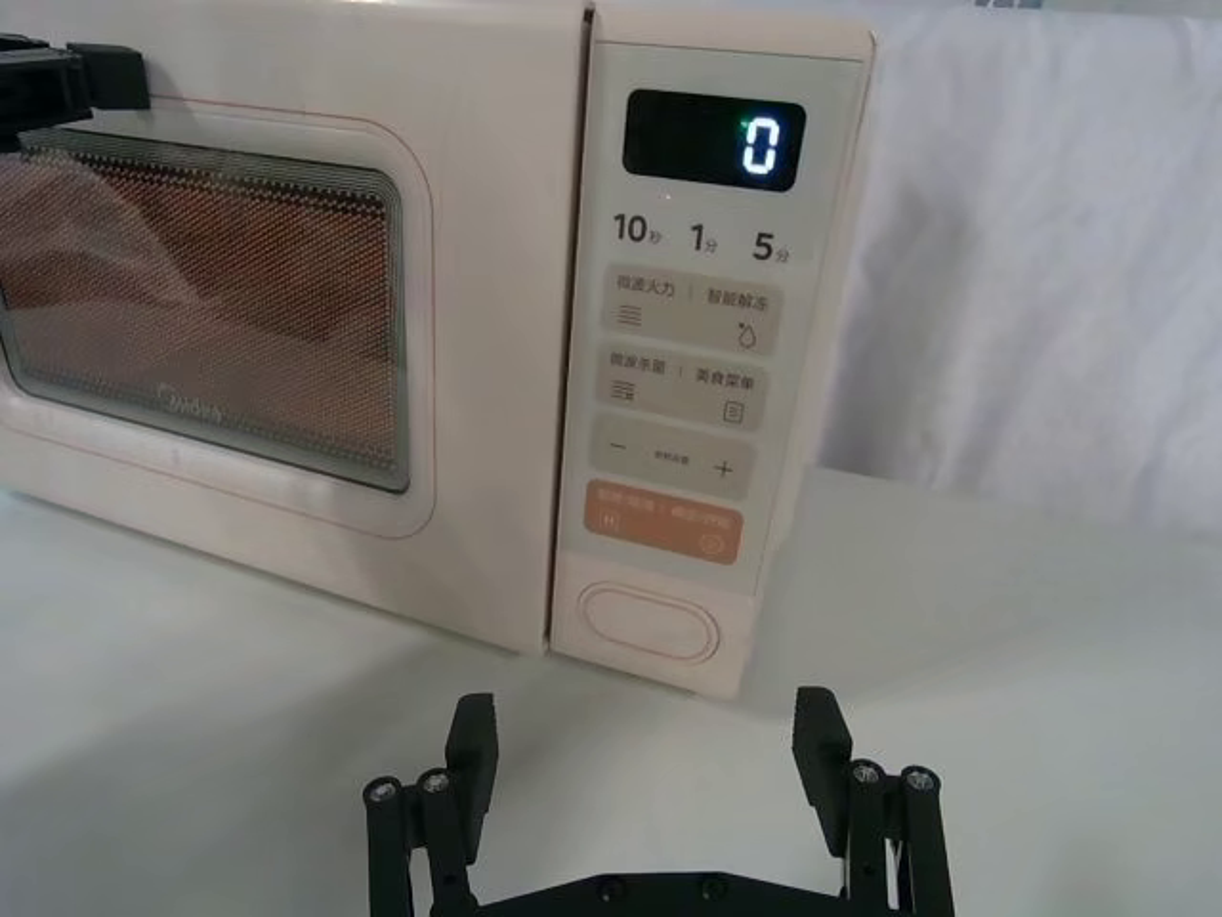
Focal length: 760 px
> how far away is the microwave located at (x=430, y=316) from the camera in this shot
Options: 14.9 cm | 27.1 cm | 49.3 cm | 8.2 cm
27.1 cm
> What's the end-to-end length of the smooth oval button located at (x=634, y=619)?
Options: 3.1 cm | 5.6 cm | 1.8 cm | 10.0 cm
5.6 cm
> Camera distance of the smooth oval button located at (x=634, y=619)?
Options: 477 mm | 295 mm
295 mm
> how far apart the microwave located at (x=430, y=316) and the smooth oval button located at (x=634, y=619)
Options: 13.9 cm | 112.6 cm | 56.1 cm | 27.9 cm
13.9 cm
